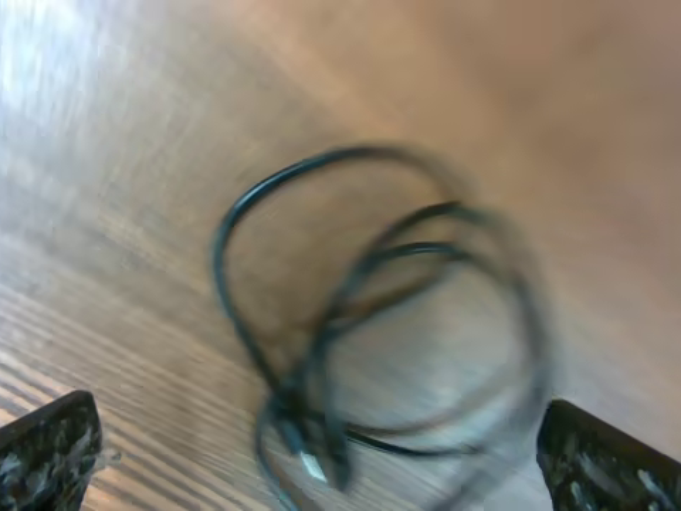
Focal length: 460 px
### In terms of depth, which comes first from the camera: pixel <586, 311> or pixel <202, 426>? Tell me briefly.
Between pixel <586, 311> and pixel <202, 426>, the one closer to the camera is pixel <202, 426>.

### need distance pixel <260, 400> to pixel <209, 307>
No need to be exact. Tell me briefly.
The vector from pixel <260, 400> to pixel <209, 307> has a length of 4 centimetres.

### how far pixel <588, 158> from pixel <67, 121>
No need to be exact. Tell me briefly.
A straight line from pixel <588, 158> to pixel <67, 121> would be 19 centimetres long.

